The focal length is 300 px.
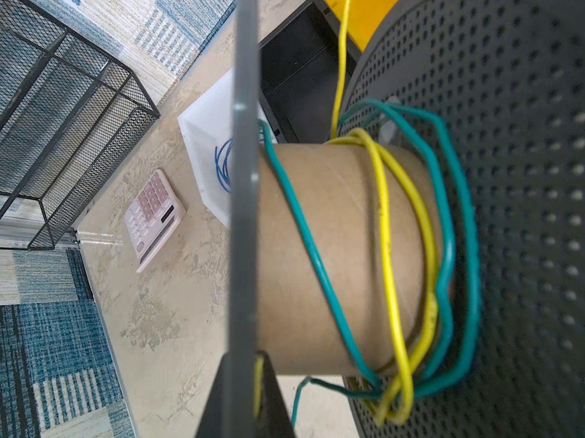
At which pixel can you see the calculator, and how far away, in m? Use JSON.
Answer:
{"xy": [154, 212], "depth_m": 0.485}

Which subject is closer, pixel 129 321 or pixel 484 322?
pixel 484 322

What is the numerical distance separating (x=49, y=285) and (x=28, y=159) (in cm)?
24.8

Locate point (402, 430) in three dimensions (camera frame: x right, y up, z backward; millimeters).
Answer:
(43, -80, -132)

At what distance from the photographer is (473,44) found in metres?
0.085

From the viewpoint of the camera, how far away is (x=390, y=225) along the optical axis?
0.316ft

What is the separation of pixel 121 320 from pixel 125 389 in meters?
0.107

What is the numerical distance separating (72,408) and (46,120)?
0.465 m

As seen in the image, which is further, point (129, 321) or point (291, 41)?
point (129, 321)

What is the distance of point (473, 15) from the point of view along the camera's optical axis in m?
0.084

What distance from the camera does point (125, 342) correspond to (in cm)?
49.9

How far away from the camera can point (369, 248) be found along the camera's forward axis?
9.4 cm

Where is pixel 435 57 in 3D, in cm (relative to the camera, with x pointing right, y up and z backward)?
(4.5, 4.8, -9.9)

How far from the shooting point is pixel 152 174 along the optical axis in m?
0.531

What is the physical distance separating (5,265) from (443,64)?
73.9 centimetres

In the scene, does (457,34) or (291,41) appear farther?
(291,41)

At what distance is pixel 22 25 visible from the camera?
34.7 centimetres

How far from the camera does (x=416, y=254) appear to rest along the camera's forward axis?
0.096 meters
